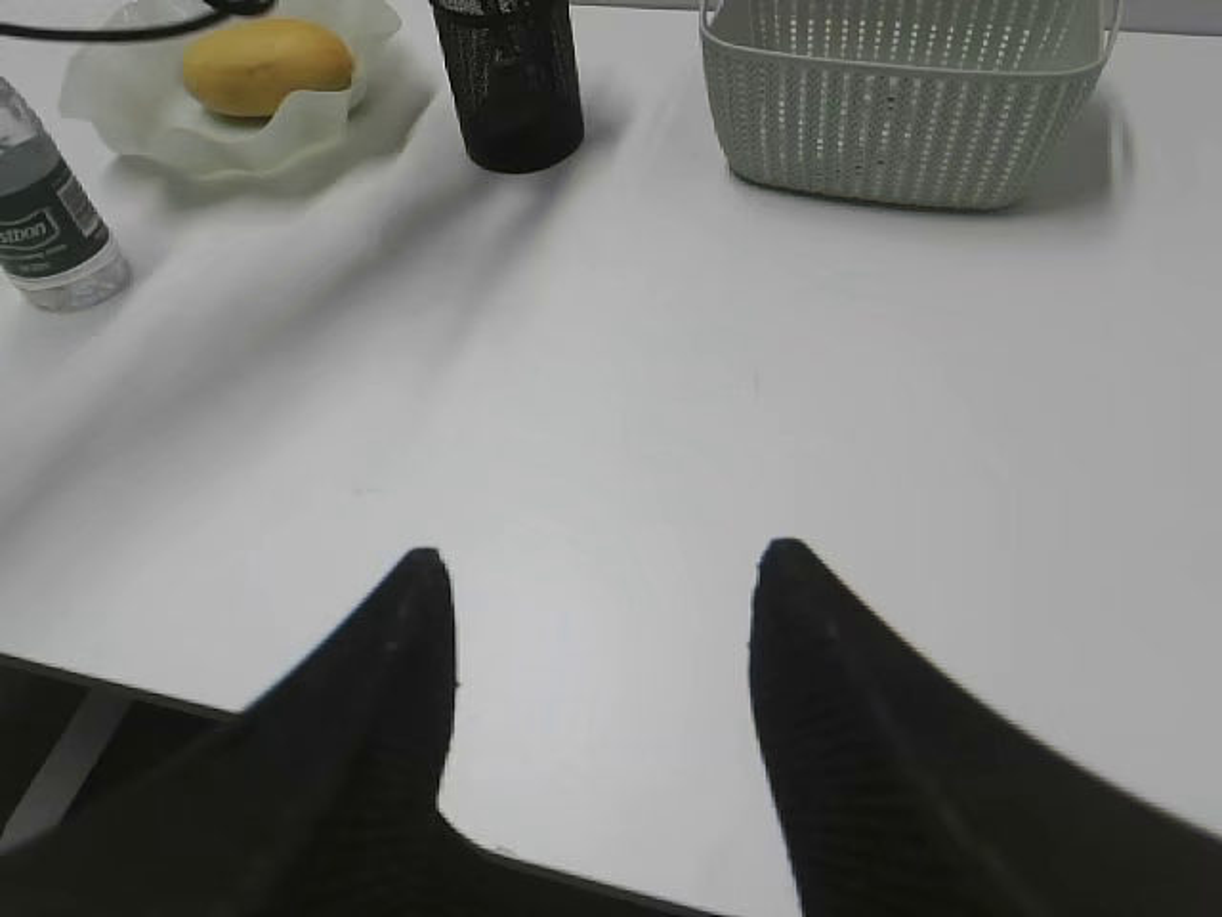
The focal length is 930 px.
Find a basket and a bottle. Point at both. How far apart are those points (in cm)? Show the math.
Basket: pixel (923, 104), depth ~ 45.4 cm
Bottle: pixel (62, 256), depth ~ 48.8 cm
Difference in the image plane ~ 43.9 cm
Depth difference = 48.8 - 45.4 = 3.4 cm
Straight-line distance = sqrt(difference in the image plane**2 + depth difference**2) = sqrt(43.9**2 + 3.4**2) = 44.0 cm
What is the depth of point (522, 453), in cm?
42.8
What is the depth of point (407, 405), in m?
0.453
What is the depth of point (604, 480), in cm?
41.5
